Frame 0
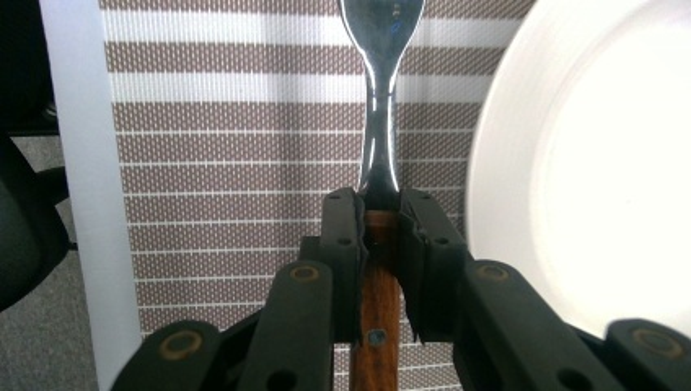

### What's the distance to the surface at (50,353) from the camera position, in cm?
82.2 cm

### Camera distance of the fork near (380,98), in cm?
9.5 cm

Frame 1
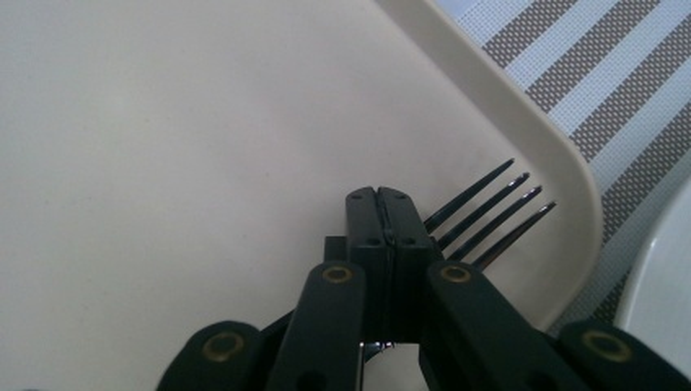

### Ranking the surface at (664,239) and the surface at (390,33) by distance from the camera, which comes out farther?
the surface at (390,33)

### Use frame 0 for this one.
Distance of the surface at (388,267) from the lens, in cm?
9.4 cm

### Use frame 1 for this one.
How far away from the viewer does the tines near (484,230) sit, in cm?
11.6 cm

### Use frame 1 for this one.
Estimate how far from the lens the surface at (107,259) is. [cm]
10.7 cm

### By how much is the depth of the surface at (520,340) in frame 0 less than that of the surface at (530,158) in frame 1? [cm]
6.8 cm

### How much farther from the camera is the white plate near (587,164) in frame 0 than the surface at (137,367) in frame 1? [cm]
5.5 cm

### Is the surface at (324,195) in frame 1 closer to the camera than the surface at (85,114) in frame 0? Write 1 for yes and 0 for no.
1

